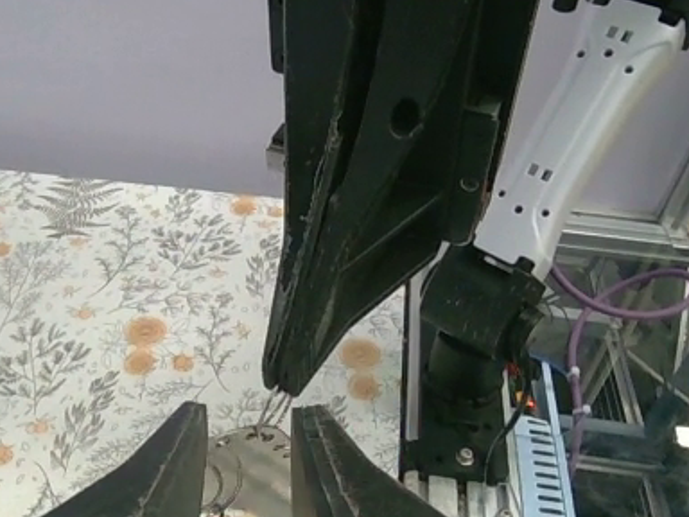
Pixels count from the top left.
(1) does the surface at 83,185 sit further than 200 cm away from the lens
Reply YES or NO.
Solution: NO.
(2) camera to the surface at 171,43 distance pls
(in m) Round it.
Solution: 0.78
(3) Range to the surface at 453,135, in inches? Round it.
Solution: 8
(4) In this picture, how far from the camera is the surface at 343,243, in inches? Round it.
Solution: 7
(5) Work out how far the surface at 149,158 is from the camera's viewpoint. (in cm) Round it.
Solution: 88
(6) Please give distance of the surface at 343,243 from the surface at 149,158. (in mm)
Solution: 740
